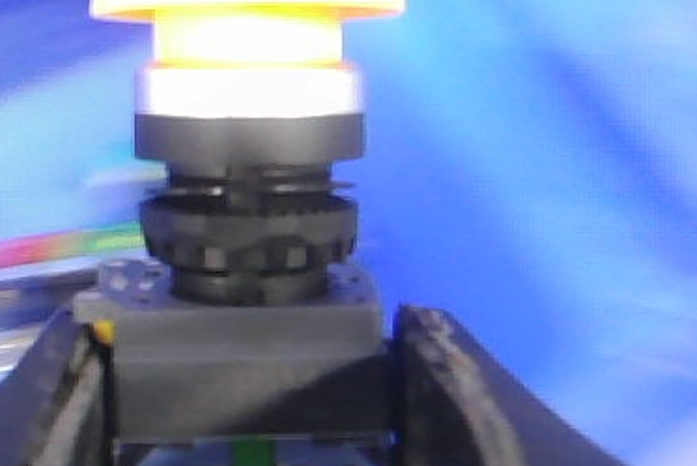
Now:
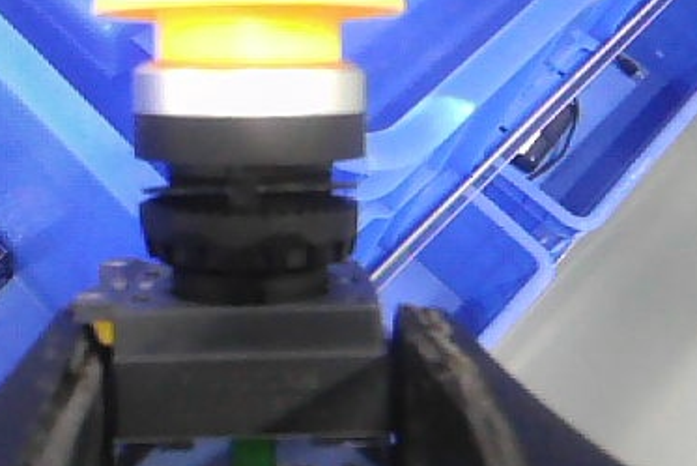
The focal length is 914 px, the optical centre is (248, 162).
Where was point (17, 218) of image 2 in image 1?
hidden
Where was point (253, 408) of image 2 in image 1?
moved
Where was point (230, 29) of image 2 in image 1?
moved
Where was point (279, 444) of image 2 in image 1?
moved
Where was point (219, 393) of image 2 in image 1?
moved
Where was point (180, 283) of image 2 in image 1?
on the gripper
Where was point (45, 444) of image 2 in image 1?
on the gripper
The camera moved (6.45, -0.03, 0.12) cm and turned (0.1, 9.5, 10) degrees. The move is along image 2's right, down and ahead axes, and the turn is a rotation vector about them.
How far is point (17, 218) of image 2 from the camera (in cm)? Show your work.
Match in image 1: hidden, so can't triangulate
Estimated depth ≈ 36.6 cm
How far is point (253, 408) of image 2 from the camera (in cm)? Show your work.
Match in image 1: it moved, so can't triangulate
Estimated depth ≈ 10.7 cm
